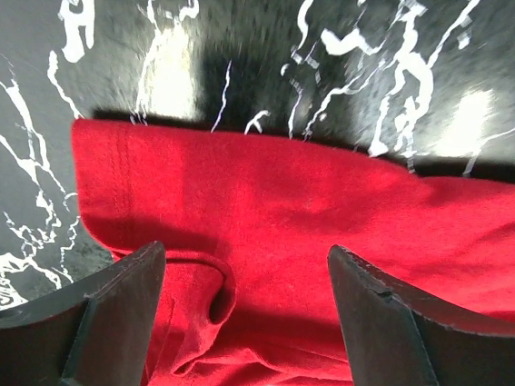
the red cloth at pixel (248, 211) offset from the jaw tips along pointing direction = 3.0 centimetres
